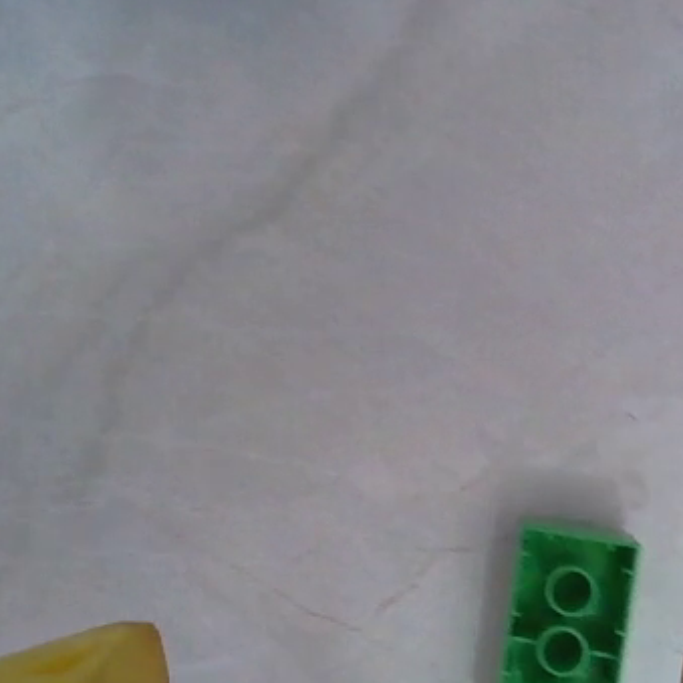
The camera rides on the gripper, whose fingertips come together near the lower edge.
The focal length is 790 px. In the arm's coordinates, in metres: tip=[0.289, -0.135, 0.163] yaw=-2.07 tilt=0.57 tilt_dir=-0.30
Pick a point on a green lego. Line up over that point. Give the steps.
Green lego: at (573, 585)
Going straight down, the gripper lands at: (482, 535)
Error right in the image ~ 0.025 m
Error up in the image ~ -0.011 m
Image right, in the arm's axes = (cos(yaw), sin(yaw)) = (cos(-2.07), sin(-2.07)) = (-0.479, -0.878)
Image up, in the arm's axes = (-sin(yaw), cos(yaw)) = (0.878, -0.479)
Move = error right * image right + error up * image up = 0.025 * (-0.479, -0.878) + (-0.011) * (0.878, -0.479) = (-0.022, -0.017) m
Target = tip + move = (0.289, -0.135) + (-0.022, -0.017) = (0.267, -0.152) m
Distance to move = sqrt((-0.022)**2 + (-0.017)**2) = 0.028 m
Already lined up (within 0.02 m)? 0.028 >= 0.02, so no
